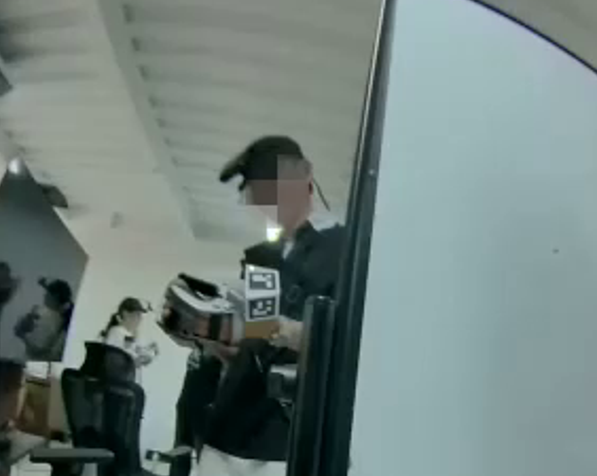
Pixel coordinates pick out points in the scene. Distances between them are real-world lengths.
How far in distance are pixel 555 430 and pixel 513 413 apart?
55 mm

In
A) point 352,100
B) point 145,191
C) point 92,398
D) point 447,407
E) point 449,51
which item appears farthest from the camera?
point 145,191

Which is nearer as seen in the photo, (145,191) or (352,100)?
(352,100)

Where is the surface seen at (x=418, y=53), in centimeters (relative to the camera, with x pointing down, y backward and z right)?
(-23.5, -37.5, 13.2)

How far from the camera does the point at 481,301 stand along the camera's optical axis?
234 millimetres

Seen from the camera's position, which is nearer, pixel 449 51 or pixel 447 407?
pixel 447 407

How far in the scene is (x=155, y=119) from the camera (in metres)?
2.969

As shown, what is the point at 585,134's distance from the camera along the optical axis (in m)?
0.368

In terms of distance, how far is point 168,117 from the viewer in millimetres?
2952

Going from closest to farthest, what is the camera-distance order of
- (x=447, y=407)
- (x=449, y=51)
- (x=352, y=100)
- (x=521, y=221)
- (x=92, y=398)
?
1. (x=447, y=407)
2. (x=521, y=221)
3. (x=449, y=51)
4. (x=92, y=398)
5. (x=352, y=100)

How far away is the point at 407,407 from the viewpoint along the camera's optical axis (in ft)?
0.632

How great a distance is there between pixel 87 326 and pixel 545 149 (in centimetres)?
447.4

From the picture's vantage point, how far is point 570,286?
0.249m

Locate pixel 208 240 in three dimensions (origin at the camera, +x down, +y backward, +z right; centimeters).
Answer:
(0.4, -420.3, -113.2)

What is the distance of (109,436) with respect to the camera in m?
1.312

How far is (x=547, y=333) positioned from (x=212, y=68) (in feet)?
9.138

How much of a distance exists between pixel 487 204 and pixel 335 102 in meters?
2.492

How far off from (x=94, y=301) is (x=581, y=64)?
14.982ft

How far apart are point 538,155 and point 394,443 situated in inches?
14.34

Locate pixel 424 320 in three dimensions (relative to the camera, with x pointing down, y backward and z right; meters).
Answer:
(0.060, -0.223, 0.095)

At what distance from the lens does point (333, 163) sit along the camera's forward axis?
312.1 centimetres

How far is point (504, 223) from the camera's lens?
0.273 m

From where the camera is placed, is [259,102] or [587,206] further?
[259,102]
